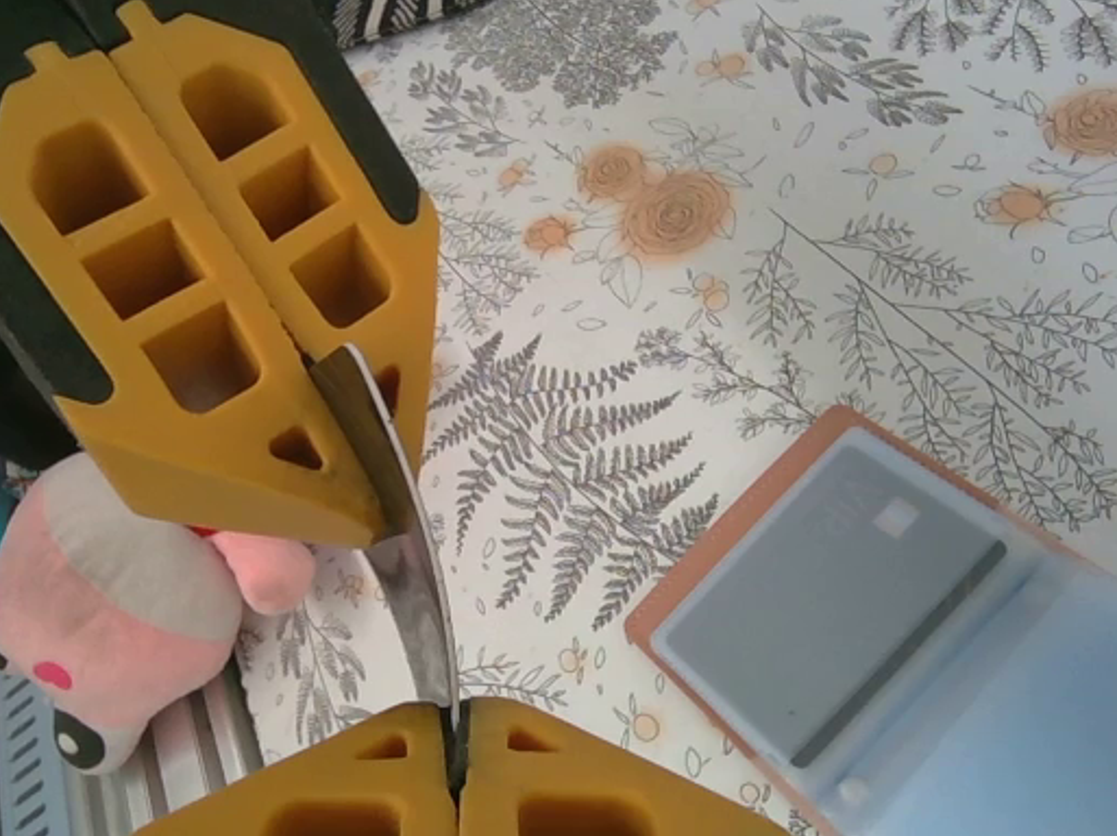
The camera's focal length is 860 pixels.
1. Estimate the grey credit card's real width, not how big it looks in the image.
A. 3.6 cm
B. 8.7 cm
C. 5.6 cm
C
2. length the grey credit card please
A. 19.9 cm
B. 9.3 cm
B
